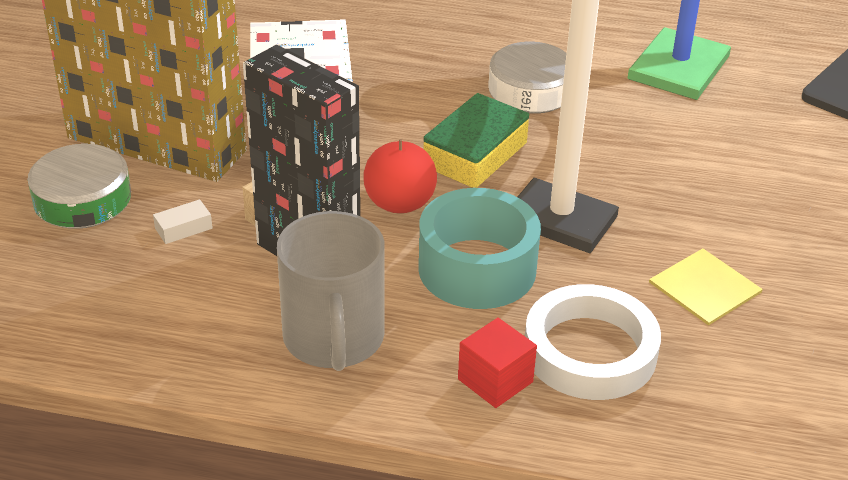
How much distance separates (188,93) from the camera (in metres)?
1.125

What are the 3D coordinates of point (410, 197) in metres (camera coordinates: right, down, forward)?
(-0.012, -0.036, 1.116)

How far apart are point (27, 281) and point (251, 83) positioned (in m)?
0.257

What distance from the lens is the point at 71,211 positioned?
110.6cm

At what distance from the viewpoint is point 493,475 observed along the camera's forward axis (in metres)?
0.935

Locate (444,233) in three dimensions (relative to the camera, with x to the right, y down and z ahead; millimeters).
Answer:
(17, -5, 1102)

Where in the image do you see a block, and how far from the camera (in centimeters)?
(182,221), 110.9 centimeters

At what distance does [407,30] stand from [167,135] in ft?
1.095

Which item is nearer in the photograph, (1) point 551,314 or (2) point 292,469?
(1) point 551,314

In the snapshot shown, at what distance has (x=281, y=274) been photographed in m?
0.969

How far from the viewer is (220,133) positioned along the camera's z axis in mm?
1157

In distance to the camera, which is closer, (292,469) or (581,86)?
(581,86)

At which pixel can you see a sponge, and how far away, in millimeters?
(476, 139), 1178 millimeters

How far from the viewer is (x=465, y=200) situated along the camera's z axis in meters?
1.093

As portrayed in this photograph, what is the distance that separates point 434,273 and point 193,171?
0.268m

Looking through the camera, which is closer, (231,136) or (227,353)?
(227,353)

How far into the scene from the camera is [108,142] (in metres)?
1.204

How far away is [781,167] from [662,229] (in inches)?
6.16

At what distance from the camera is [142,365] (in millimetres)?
998
